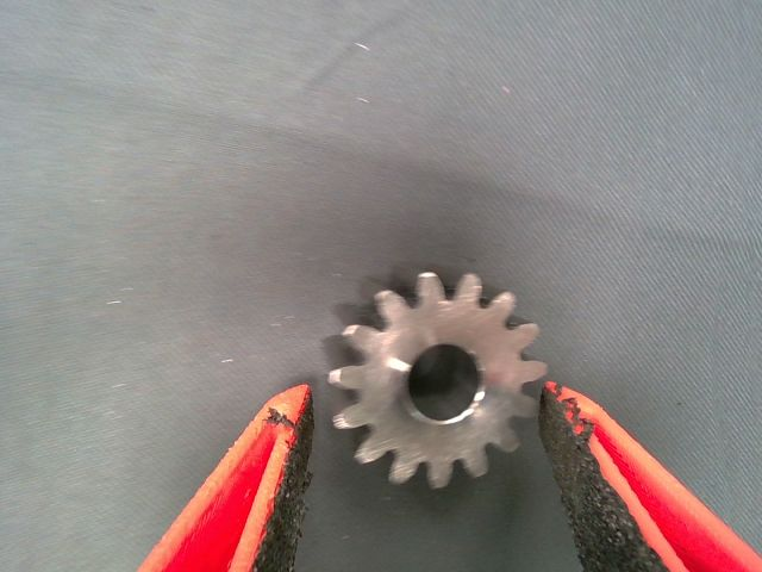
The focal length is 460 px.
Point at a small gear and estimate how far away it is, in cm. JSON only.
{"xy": [458, 322], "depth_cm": 9.1}
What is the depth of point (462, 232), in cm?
11.7
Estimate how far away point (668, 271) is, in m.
0.13
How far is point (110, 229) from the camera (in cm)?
10.1
